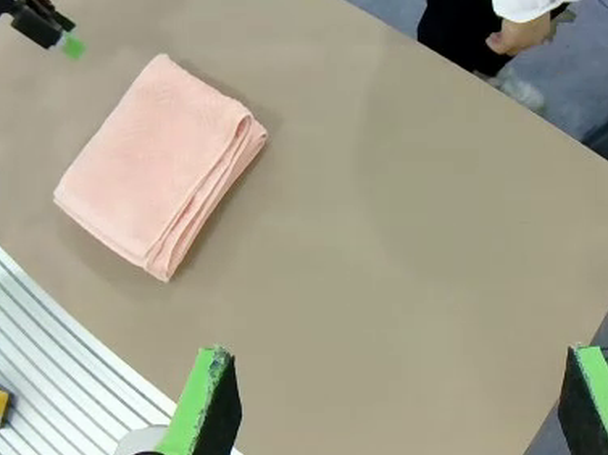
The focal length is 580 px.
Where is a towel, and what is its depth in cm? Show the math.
Pixel: (162, 162)
Edge pixels: (103, 245), (214, 89)
Apparent size = √((214 - 103)² + (245 - 89)²) = 191 px
True size ≈ 24.3 cm
Depth = focal length × true size / apparent size = 580 × 24.3 / 191 = 73.8 cm
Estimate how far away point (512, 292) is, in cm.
73.6
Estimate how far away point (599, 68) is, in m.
1.85
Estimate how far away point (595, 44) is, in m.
1.87
